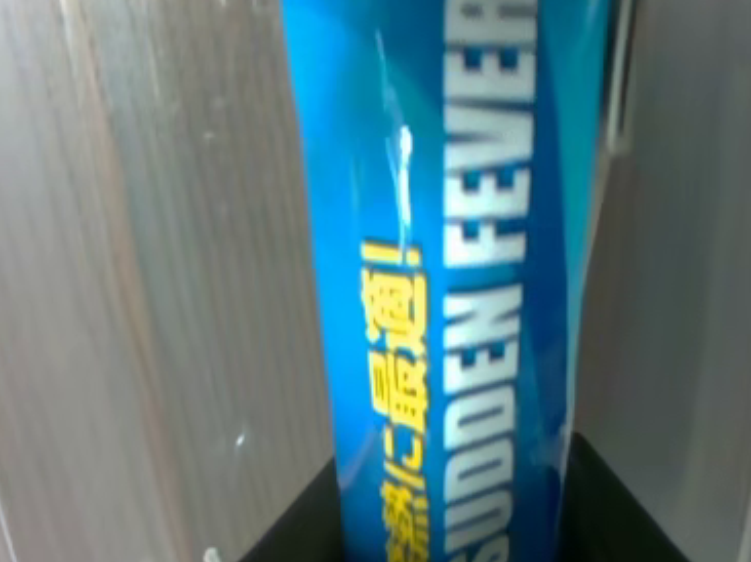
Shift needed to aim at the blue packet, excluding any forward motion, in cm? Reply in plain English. About 0.3 centimetres right and 5.8 centimetres up.
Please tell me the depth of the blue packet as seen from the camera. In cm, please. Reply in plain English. 5.6 centimetres from the camera.
